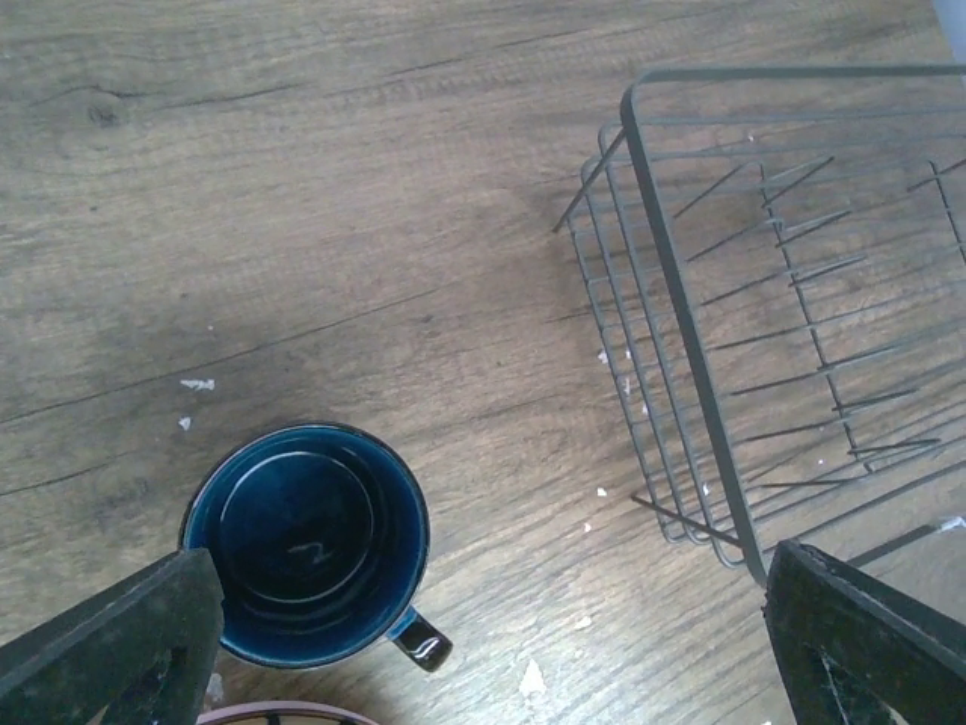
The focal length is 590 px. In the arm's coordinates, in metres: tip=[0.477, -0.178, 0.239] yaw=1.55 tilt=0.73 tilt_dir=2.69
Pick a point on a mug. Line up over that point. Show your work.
Mug: at (310, 520)
Spot straight below the gripper: (339, 525)
Gap right in the picture ~ -0.014 m
Gap up in the picture ~ 0.003 m
Picture right, in the arm's axes = (cos(yaw), sin(yaw)) = (cos(1.55), sin(1.55)) = (0.021, 1.000)
Picture up, in the arm's axes = (-sin(yaw), cos(yaw)) = (-1.000, 0.021)
Move = gap right * picture right + gap up * picture up = -0.014 * (0.021, 1.000) + 0.003 * (-1.000, 0.021) = (-0.003, -0.014) m
New position = tip + move = (0.477, -0.178) + (-0.003, -0.014) = (0.474, -0.192) m
Length of the move = sqrt((-0.003)**2 + (-0.014)**2) = 0.014 m
Lined up before the move (within 0.02 m)? 0.014 < 0.02, so yes
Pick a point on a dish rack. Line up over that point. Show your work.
Dish rack: at (766, 222)
Spot straight below the gripper: (339, 525)
Gap right in the picture ~ 0.302 m
Gap up in the picture ~ 0.213 m
Picture right, in the arm's axes = (cos(yaw), sin(yaw)) = (cos(1.55), sin(1.55)) = (0.021, 1.000)
Picture up, in the arm's axes = (-sin(yaw), cos(yaw)) = (-1.000, 0.021)
Move = gap right * picture right + gap up * picture up = 0.302 * (0.021, 1.000) + 0.213 * (-1.000, 0.021) = (-0.207, 0.306) m
New position = tip + move = (0.477, -0.178) + (-0.207, 0.306) = (0.270, 0.128) m
Length of the move = sqrt((-0.207)**2 + 0.306**2) = 0.369 m
Lined up before the move (within 0.02 m)? 0.369 >= 0.02, so no
